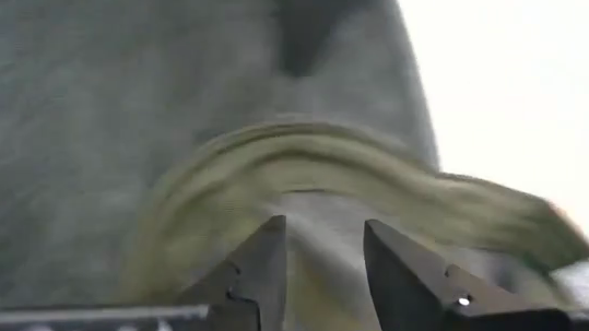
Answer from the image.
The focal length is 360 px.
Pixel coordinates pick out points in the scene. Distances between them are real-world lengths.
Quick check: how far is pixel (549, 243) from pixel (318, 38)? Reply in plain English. 14.9 centimeters
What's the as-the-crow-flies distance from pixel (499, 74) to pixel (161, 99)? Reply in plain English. 17.8 centimeters or so.
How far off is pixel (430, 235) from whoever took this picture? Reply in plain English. I'd estimate 15.2 centimeters.
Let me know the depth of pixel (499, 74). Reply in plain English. The depth is 19.6 centimeters.
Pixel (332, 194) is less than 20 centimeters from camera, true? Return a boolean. true
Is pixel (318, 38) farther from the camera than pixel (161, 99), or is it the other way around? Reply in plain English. Pixel (318, 38) is more distant.
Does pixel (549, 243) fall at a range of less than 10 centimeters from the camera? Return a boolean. false
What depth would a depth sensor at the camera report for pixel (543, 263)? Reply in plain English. I'd say 17.0 centimeters.
